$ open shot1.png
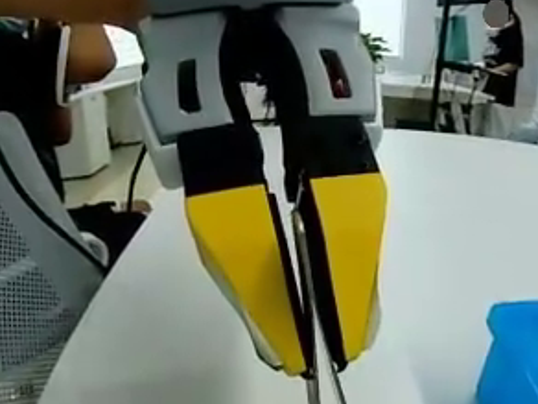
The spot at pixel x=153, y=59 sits 12.2 cm from the camera.
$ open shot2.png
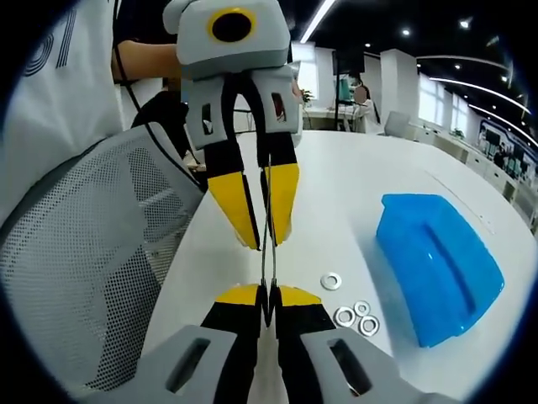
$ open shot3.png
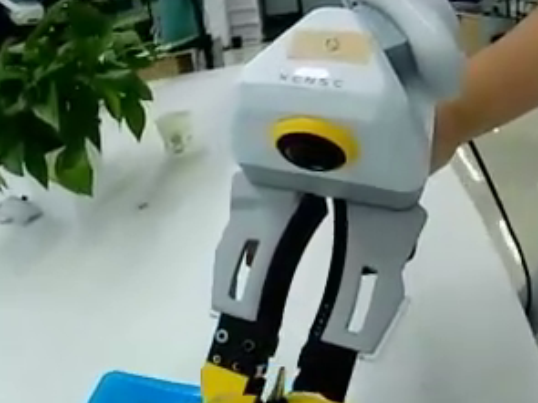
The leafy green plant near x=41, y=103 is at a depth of 41.3 cm.
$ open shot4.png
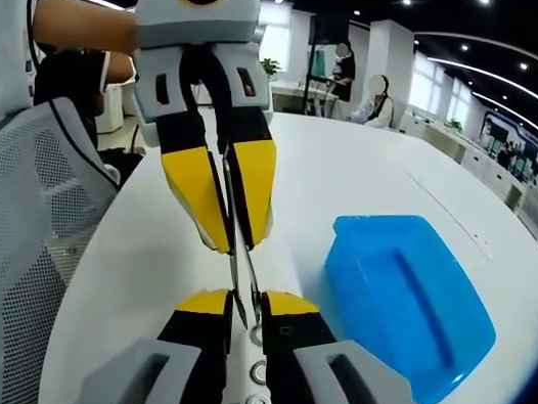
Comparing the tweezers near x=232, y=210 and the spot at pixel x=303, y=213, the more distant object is the spot at pixel x=303, y=213.
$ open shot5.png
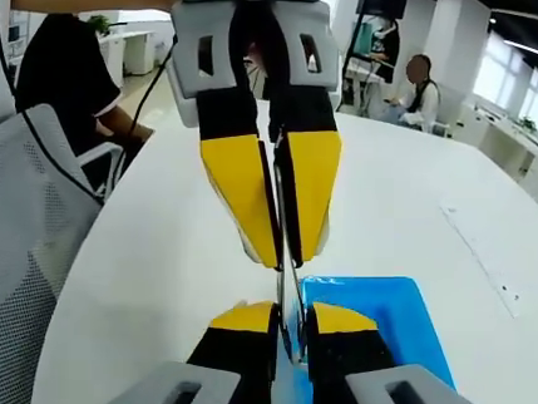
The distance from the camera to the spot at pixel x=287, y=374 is 19.6 cm.
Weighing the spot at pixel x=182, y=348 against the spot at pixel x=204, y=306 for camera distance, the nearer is the spot at pixel x=182, y=348.
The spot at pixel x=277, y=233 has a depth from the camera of 9.1 cm.
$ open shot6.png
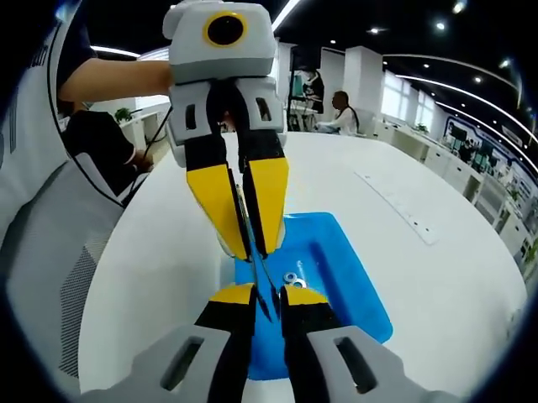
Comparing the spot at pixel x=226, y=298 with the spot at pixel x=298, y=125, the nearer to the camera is the spot at pixel x=226, y=298.
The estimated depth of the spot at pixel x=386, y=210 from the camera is 32.6 cm.
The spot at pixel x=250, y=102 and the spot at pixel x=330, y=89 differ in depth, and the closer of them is the spot at pixel x=250, y=102.
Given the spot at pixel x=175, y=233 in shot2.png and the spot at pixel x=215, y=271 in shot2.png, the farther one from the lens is the spot at pixel x=175, y=233 in shot2.png.
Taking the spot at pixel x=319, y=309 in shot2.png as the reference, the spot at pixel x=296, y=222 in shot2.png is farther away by 15.0 cm.
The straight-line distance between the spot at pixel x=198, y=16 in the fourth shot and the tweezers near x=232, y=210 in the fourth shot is 11.4 cm.
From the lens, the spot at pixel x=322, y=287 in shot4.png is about 18.1 cm away.
